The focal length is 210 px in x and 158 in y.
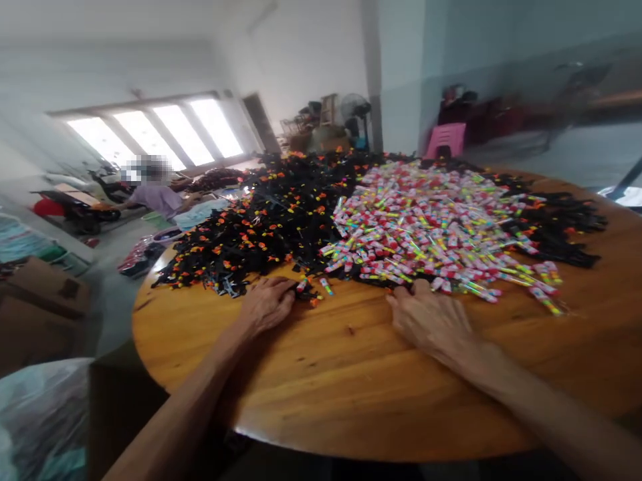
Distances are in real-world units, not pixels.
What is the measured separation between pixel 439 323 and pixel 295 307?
0.241 metres

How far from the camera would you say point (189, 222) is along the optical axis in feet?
4.928

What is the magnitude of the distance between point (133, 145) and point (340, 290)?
8.495 metres

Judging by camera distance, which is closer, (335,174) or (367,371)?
(367,371)

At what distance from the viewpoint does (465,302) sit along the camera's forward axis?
0.334m

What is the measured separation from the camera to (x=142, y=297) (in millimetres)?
532

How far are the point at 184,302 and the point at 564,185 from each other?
1.034 metres

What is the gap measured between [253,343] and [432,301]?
0.265 metres

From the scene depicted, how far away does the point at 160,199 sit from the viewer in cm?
189.4

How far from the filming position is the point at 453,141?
2573 mm

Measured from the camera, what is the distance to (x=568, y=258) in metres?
0.369

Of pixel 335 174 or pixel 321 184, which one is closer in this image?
pixel 321 184

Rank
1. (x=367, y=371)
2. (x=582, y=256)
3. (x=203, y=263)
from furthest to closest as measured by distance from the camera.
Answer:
(x=203, y=263)
(x=582, y=256)
(x=367, y=371)

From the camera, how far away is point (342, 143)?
14.327ft

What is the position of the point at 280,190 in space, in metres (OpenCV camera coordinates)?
(-0.093, -0.151, 0.477)

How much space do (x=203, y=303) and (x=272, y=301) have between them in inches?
8.46

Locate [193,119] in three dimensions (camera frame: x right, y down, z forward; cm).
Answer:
(-383.8, -482.4, 616.7)

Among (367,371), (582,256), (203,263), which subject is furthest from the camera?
(203,263)

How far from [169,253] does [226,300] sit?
1.435ft

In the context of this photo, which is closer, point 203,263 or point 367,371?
point 367,371

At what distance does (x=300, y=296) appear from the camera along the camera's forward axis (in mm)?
409

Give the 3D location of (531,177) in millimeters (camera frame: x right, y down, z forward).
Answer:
(592, -236, 598)

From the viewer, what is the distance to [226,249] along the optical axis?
528 mm
